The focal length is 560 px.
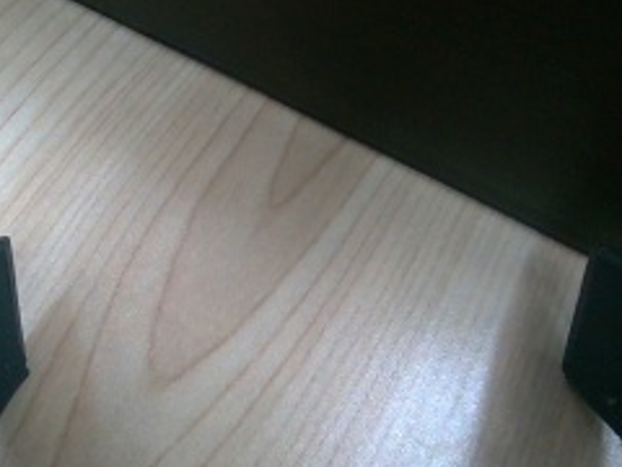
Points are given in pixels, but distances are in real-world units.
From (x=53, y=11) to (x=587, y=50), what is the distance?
0.355 feet

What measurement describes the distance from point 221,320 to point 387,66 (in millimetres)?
51

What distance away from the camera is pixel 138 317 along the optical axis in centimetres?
9.5

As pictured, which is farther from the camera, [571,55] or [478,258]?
[478,258]

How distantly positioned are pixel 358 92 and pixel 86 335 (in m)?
0.06

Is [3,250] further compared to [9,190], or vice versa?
[9,190]

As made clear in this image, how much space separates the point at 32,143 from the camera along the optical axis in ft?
0.35

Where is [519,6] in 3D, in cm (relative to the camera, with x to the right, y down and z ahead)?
(2.7, -2.9, 7.7)

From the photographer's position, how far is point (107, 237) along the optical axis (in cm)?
10.1

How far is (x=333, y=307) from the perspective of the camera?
10.0 centimetres

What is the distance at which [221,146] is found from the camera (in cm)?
11.2

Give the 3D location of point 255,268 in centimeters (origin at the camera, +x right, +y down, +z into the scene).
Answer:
(-1.0, 0.6, 10.2)

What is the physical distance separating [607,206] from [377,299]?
0.04 m

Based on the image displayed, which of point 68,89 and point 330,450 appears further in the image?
point 68,89

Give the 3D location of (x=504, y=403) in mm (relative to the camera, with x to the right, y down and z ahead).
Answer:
(31, 28, 97)

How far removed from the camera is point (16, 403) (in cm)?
8.6

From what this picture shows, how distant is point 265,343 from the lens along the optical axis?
0.10 meters

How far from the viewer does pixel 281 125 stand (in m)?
0.12

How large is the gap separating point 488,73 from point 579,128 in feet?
0.05

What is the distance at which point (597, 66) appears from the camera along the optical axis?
0.257 ft

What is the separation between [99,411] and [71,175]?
0.151 feet
